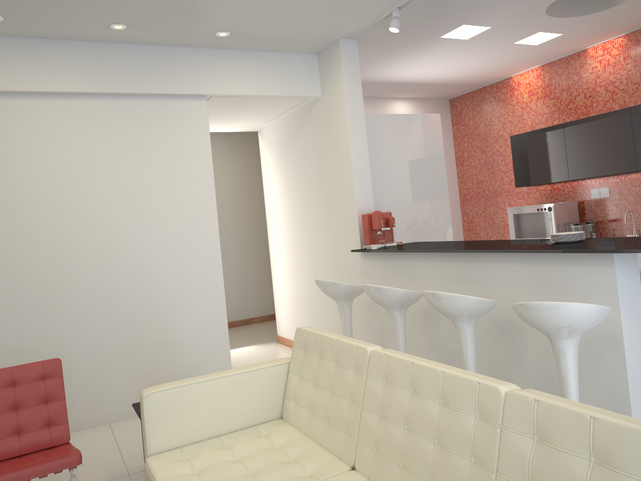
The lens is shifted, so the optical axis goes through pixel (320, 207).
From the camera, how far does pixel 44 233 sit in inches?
177

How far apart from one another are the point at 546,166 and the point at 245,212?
4545mm

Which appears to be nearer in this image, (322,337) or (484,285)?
(322,337)

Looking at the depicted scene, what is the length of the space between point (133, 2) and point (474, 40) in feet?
11.1

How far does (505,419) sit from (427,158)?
4.32 m

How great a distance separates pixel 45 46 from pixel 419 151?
357cm

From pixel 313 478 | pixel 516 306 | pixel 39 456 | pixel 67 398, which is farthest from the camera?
pixel 67 398

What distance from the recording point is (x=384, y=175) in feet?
18.1

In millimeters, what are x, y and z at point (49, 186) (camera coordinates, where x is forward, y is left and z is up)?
(4519, 2213, 170)

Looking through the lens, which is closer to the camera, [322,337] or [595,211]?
[322,337]

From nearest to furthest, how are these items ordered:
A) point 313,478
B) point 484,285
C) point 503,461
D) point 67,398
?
point 503,461
point 313,478
point 484,285
point 67,398

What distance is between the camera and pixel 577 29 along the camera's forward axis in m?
5.67

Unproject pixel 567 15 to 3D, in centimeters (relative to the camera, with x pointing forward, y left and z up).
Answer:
(526, -234, 182)

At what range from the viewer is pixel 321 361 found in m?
2.75

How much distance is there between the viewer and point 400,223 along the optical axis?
18.3ft

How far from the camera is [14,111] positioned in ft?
14.6

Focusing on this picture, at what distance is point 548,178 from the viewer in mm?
6562

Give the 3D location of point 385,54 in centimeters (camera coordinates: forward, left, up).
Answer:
(588, -69, 162)

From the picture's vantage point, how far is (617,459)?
1346 mm

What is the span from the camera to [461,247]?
13.2ft

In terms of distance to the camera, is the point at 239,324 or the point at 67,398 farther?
the point at 239,324

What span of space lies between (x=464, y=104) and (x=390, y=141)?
10.3 ft

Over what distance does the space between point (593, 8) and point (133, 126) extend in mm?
4373
